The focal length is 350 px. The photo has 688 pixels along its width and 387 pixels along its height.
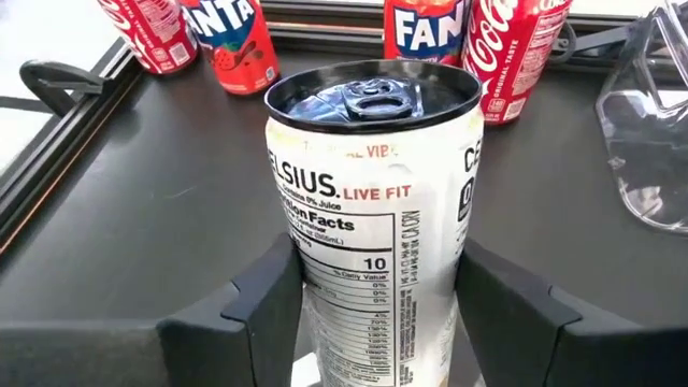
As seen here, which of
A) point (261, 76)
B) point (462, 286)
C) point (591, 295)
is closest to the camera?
point (462, 286)

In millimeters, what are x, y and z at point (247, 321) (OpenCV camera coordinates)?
(-17, 22, 61)

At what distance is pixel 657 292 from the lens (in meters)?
0.197

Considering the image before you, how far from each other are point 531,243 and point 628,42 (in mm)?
209

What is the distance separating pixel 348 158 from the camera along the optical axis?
0.069 meters

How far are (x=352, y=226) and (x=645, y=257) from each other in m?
0.220

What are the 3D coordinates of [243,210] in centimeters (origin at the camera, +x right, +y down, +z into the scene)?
(-7.3, 0.9, 24.3)

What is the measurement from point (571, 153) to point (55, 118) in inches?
16.47

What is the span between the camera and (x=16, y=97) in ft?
1.008

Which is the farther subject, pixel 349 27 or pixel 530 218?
pixel 349 27

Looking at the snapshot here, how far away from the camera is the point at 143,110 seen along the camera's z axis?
295 millimetres

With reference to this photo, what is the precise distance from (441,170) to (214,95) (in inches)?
10.67

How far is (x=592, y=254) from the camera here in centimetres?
20.9

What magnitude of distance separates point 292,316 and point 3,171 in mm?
327

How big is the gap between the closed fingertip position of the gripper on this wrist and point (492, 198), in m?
0.150

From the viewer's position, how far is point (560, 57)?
0.279 metres

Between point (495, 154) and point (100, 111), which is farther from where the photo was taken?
point (100, 111)

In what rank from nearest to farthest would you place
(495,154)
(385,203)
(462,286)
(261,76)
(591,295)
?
1. (385,203)
2. (462,286)
3. (591,295)
4. (495,154)
5. (261,76)

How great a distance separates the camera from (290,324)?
0.087 meters

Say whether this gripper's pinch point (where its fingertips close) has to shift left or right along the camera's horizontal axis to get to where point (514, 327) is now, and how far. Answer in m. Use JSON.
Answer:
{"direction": "right", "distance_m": 0.024}

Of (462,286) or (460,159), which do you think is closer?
(460,159)

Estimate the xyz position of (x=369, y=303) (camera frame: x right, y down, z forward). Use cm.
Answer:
(0.6, 2.7, 9.0)

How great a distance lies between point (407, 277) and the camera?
0.086 meters

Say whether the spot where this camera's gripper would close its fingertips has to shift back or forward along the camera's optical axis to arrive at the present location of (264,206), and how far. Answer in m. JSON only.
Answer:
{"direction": "forward", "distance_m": 0.134}

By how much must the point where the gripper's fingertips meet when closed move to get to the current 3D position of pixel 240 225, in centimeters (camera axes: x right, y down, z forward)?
(-8.4, 0.0, 12.9)

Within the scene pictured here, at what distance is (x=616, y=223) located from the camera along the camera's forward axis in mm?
217

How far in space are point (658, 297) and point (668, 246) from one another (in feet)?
0.111
